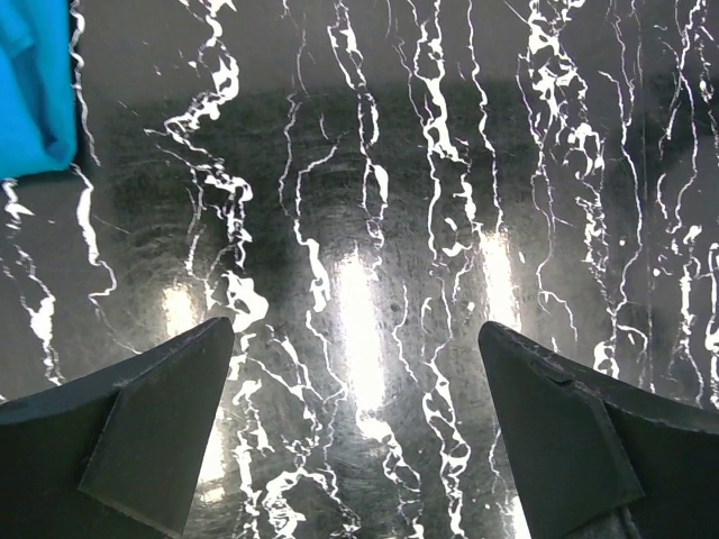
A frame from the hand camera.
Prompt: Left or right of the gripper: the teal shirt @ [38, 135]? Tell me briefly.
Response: The teal shirt? left.

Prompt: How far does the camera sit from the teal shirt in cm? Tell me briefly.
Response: I'd estimate 23.2 cm.

